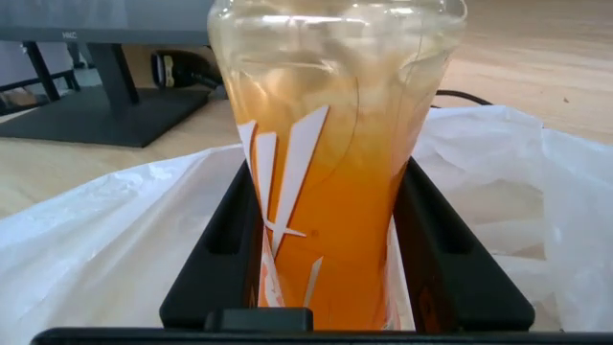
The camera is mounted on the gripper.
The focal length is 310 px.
| distant one of the surface at 107,21, the surface at 74,123 | surface at 74,123 |
| depth of the surface at 69,27 (centimeters) | 28 |
| lens-to-surface at 78,172 distance (centimeters) | 29 |
| shallower of the surface at 89,167 and the surface at 156,143 | surface at 89,167 |
| the surface at 55,149 camera range (centimeters) | 32 |
